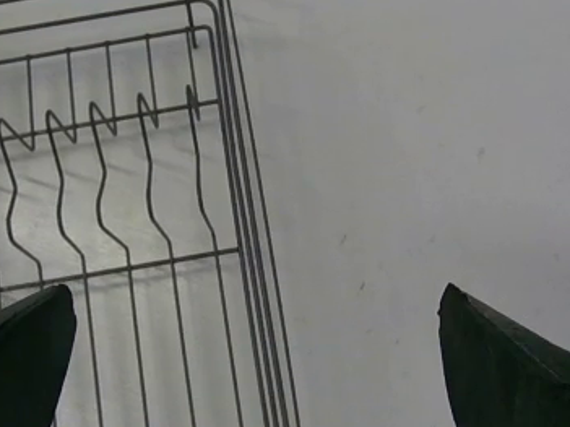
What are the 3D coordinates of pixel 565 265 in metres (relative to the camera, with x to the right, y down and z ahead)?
(0.193, 0.036, 0.440)

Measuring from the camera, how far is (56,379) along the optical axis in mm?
139

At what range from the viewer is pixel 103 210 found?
0.458 meters

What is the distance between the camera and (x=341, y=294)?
1.444 ft

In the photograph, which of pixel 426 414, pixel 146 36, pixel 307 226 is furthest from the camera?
pixel 146 36

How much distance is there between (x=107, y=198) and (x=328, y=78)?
185 mm

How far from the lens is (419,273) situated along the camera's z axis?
442 millimetres

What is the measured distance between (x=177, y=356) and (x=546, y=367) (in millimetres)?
363

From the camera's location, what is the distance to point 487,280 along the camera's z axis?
1.439ft

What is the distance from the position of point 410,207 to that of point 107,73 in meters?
0.247

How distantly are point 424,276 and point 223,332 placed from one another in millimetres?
143

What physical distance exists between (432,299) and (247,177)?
0.506ft

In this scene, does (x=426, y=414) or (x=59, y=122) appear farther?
(x=59, y=122)

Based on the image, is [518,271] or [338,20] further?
[338,20]

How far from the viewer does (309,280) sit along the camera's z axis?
443 millimetres

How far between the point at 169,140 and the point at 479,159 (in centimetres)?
22.5

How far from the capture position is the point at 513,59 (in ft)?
1.577

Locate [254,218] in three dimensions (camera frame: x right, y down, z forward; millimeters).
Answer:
(-22, 4, 452)

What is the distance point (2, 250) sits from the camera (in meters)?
0.455

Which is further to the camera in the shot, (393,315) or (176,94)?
(176,94)

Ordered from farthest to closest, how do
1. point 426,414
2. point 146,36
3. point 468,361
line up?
1. point 146,36
2. point 426,414
3. point 468,361

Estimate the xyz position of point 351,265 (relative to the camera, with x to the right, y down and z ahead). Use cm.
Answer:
(4.6, 3.6, 44.5)

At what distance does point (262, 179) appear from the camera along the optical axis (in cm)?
46.2
